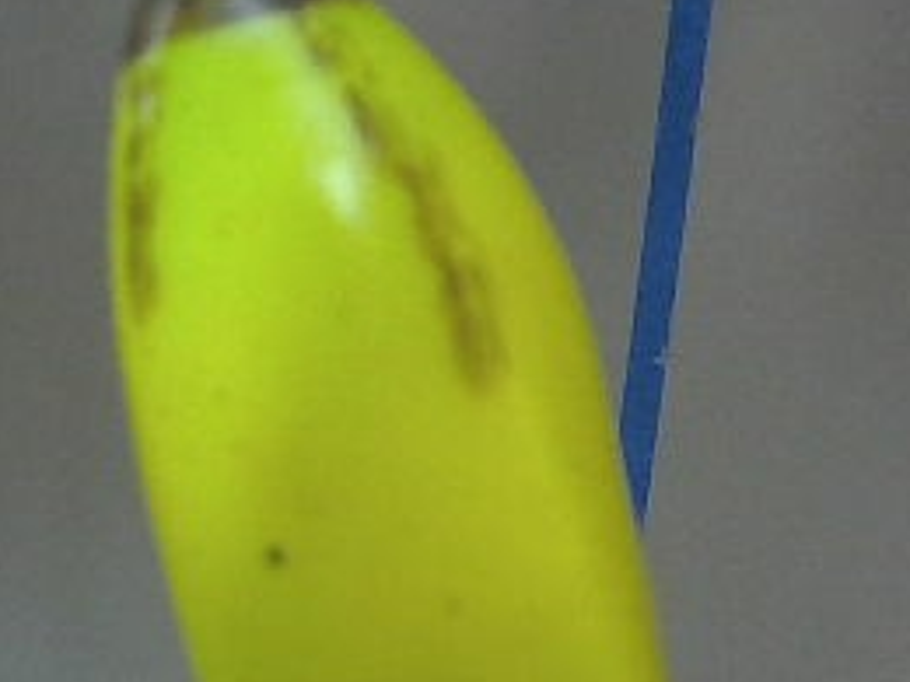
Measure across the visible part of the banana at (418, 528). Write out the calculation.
Physical size ≈ 3.5 cm
Endpoints: (168, 581), (624, 486)
Apparent size = sqrt((624 - 168)^2 + (581 - 486)^2) = 466 px
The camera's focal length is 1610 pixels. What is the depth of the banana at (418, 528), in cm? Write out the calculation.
Depth = focal length * physical size / apparent size = 1610 * 3.5 / 466 = 12.1 cm
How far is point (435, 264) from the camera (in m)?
0.111
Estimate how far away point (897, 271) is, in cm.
36.7
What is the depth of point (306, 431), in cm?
11.2
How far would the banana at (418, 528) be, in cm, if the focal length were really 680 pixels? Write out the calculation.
Depth = focal length * physical size / apparent size = 680 * 3.5 / 466 = 5.1 cm
